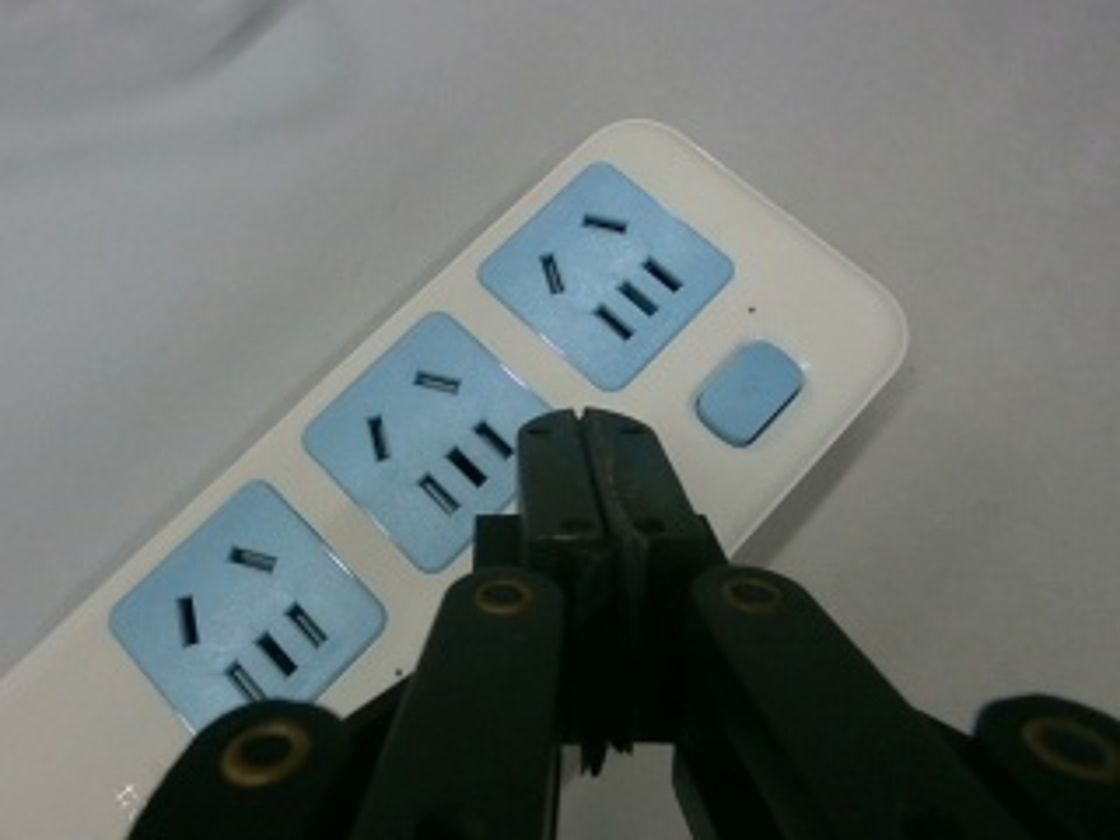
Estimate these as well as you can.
Does the width of the blue switch button fall short of 0.025 metres? Return a boolean. true
Would the blue switch button need to be nudged right or left to be horizontally centred in the image? left
